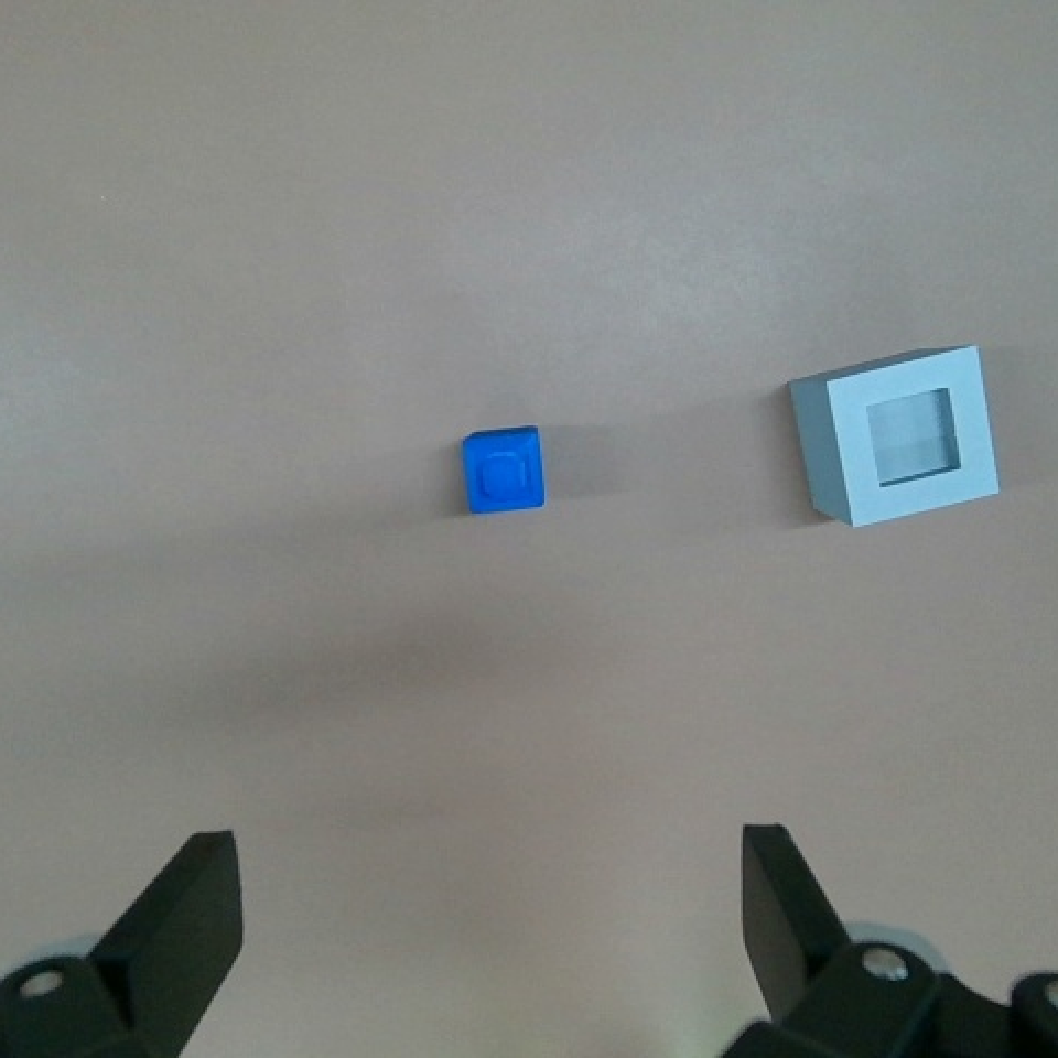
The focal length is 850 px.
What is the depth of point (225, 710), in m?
0.606
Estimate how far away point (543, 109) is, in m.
0.544
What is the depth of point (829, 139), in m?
0.550
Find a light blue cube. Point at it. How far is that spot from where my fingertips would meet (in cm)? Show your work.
Where the fingertips would meet: at (498, 822), depth ≈ 15.5 cm
Light blue cube: at (898, 437), depth ≈ 51.0 cm
Ahead = object depth - fingertip depth = 51.0 - 15.5 = 35.5 cm
Right of the fingertips ≈ 21.8 cm
Down from the fingertips ≈ -10.9 cm
Total distance = √(ahead² + right² + down²) = √(35.5² + 21.8² + (-10.9)²) = 43.1 cm
